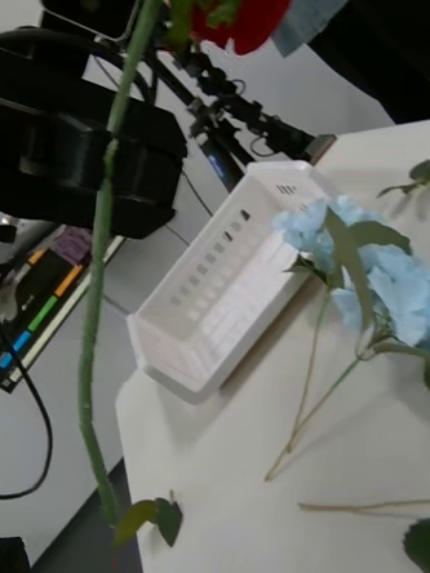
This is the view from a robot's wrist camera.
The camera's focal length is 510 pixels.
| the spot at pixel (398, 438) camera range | 0.42 m. |
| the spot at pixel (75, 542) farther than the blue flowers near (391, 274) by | 2.30 m. |
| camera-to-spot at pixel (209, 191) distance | 2.58 m. |
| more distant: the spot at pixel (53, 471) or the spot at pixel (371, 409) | The spot at pixel (53, 471). |
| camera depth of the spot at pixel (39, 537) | 2.86 m. |
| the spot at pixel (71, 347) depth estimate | 2.65 m. |
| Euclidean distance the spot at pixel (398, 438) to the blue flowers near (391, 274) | 0.14 m. |
